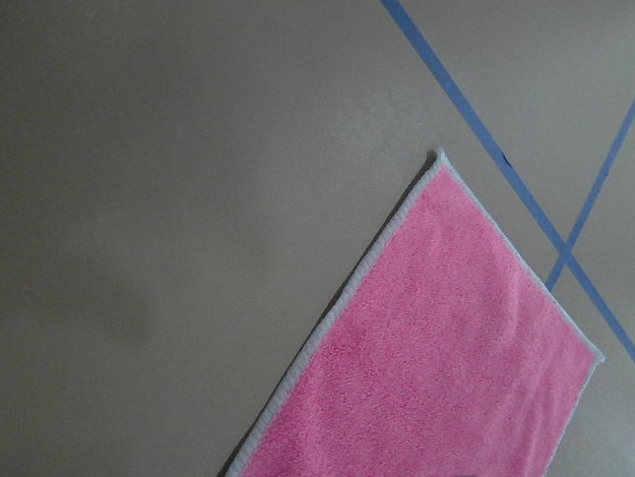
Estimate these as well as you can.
Q1. Please determine how far apart pixel (481, 302) and the towel at (432, 352) are. Answer in cm.
A1. 4.9

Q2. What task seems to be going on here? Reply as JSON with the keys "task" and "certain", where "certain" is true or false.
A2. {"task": "handling a cloth laid on a flat surface, perhaps to fold or pick it up", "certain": false}

Q3. Tell me the distance from the viewpoint to pixel (588, 442). Answer in cm.
A3. 38.9

Q4. Distance of pixel (458, 177) from the lens in cm?
A4. 29.5

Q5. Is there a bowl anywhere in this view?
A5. No, there's no bowl.

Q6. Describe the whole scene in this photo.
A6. A pink cloth with a pale stitched border lies on a plain grey surface, with two of its corners in view. Blue lines that look like tape cross each other on the surface to the right. The left side of the surface is empty and dimly lit.

Q7. Estimate depth: the towel at (432, 352). Answer in cm.
A7. 29.0

